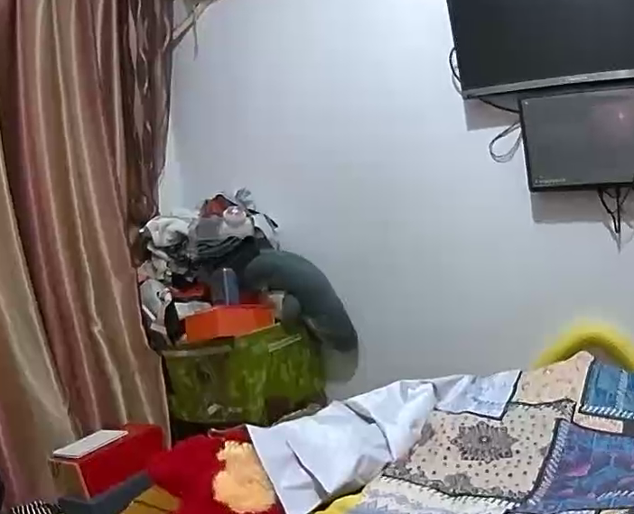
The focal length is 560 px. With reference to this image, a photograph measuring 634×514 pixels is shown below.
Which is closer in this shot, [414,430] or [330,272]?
[414,430]

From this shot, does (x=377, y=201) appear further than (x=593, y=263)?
Yes

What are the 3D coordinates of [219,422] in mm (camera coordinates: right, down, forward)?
(-351, 572, 1872)

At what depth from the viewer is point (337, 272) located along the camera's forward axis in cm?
208.7

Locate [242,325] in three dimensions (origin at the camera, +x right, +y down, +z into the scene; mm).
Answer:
(-249, 223, 1833)

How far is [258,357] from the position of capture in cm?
183.2

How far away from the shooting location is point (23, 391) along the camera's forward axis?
164.7 centimetres

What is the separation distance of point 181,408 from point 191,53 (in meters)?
1.57

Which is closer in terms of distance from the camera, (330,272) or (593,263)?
(593,263)

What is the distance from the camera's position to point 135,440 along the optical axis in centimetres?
129.4

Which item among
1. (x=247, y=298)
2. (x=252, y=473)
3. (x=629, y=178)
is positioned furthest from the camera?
(x=247, y=298)

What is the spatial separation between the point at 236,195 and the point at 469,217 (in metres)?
0.90

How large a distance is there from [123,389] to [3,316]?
1.739 ft

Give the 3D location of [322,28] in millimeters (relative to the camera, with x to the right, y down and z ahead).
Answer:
(8, -884, 2010)

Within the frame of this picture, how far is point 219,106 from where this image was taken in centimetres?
233.3

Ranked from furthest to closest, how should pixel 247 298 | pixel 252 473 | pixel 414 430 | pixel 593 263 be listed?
pixel 247 298 > pixel 593 263 > pixel 414 430 > pixel 252 473

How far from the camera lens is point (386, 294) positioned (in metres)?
1.98

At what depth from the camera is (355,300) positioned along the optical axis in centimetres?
205.5

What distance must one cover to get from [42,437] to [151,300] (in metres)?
0.68

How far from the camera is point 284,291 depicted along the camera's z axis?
194.1 cm

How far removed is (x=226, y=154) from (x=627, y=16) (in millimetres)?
1636

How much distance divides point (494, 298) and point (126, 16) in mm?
1939

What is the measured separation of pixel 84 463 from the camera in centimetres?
115.7
